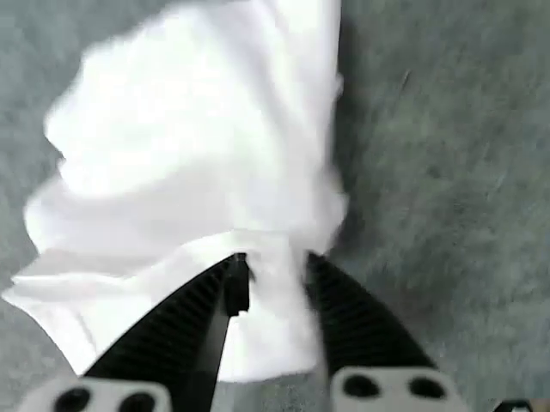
Looking at this photo, what's the depth of the table near x=446, y=130 (millimetres)?
Answer:
217 millimetres
Depth estimate for the white shirt near x=198, y=146, please. (Unit: millimetres)
Answer:
196 millimetres
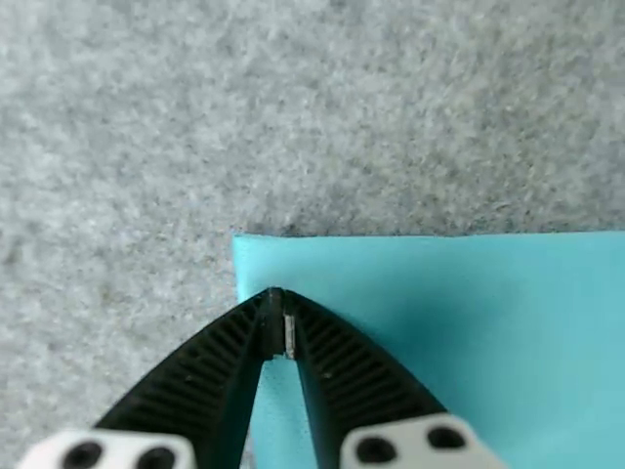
Looking at this photo, what's the depth of the teal shirt near x=469, y=323 (millimetres)?
Answer:
122 millimetres
Depth estimate for the spot at x=323, y=317, please. (Unit: millimetres)
Answer:
111 millimetres
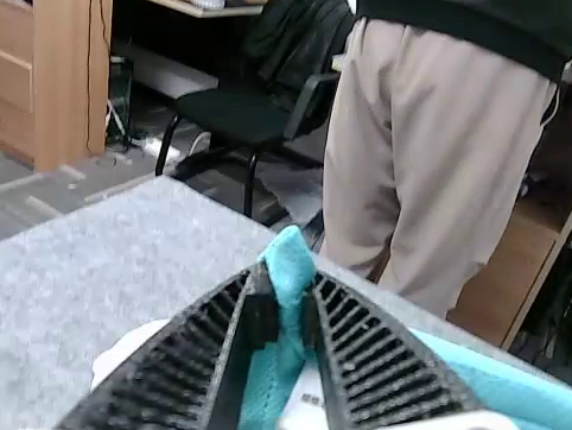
Looking at this photo, what's the depth of the spot at x=522, y=152 (millimetres)?
Answer:
714 millimetres
Depth estimate for the person near x=463, y=83, please. (Unit: millimetres)
Answer:
658 millimetres
